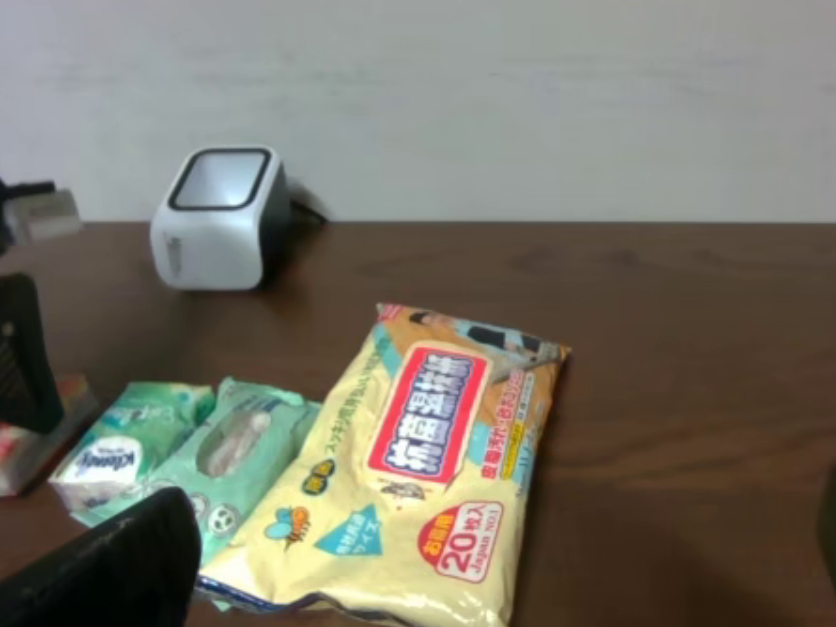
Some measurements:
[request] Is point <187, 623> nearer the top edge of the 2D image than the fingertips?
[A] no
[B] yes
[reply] [A] no
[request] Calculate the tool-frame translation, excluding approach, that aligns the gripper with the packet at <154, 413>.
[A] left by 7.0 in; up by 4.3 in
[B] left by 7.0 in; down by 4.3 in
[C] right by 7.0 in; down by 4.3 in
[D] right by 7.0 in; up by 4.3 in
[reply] [B] left by 7.0 in; down by 4.3 in
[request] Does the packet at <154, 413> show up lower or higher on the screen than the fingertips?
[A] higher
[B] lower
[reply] [A] higher
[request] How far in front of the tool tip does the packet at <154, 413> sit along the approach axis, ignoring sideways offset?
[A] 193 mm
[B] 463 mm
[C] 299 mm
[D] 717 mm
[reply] [A] 193 mm
